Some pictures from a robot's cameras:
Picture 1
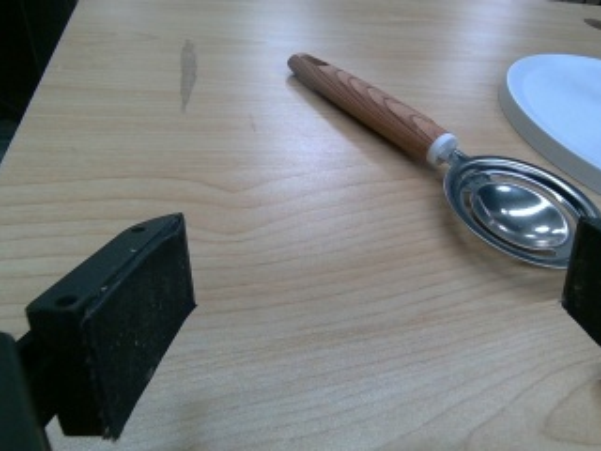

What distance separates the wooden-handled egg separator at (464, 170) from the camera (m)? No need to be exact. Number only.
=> 0.18
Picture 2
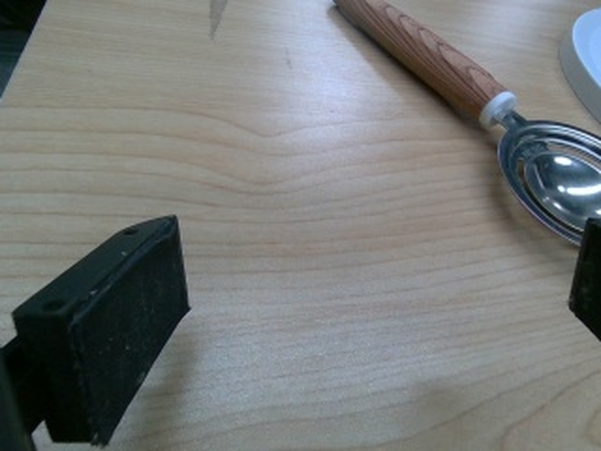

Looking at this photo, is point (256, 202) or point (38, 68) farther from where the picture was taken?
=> point (38, 68)
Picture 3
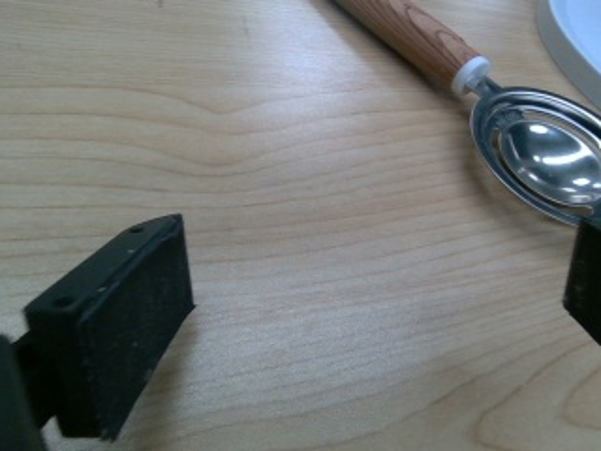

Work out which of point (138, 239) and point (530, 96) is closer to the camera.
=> point (138, 239)
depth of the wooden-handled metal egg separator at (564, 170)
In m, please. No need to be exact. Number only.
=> 0.14
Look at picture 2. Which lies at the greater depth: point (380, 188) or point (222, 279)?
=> point (380, 188)
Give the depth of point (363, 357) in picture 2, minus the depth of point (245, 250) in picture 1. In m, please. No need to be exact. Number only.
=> -0.04
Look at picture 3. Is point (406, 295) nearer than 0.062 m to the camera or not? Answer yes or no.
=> no
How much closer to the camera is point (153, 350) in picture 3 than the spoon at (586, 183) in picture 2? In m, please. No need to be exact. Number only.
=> 0.08
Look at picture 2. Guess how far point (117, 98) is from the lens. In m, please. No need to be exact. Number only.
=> 0.16
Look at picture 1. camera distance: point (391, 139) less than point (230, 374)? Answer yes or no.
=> no
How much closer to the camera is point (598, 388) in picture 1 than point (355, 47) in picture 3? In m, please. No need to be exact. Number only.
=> 0.06
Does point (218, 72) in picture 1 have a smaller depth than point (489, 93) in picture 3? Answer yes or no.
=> no
